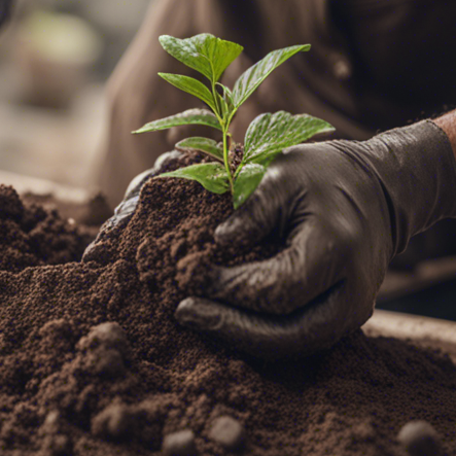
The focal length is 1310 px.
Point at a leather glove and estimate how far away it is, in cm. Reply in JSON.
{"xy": [325, 239], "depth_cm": 74.4}
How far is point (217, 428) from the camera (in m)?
0.719
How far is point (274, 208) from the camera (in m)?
0.758
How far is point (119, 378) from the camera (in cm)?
74.1
